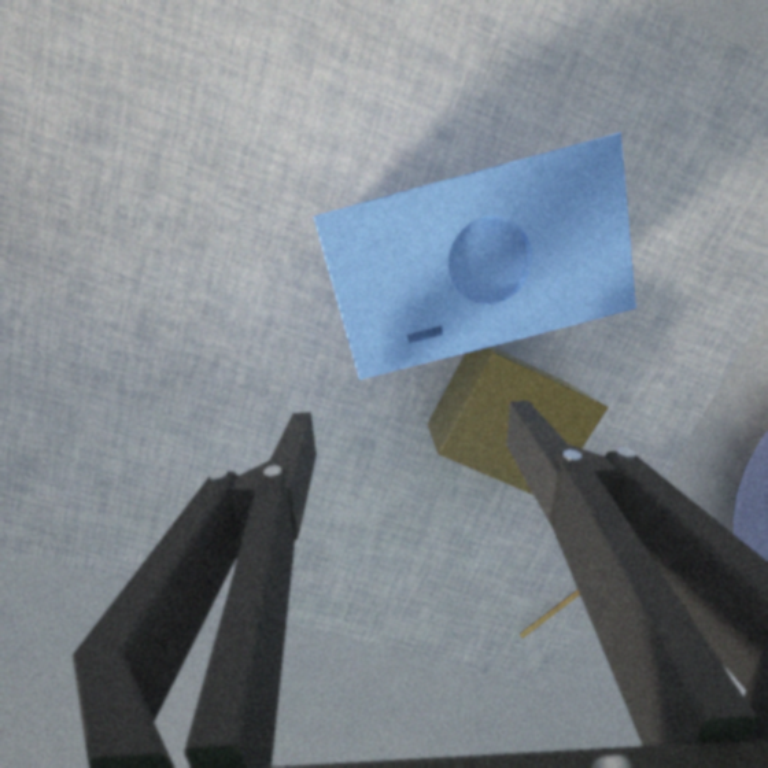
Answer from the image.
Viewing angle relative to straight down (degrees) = 16
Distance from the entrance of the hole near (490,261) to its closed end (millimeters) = 5
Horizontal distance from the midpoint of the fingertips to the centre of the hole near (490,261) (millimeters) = 69
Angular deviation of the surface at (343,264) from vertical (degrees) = 90
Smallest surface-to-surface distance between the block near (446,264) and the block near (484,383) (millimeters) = 10
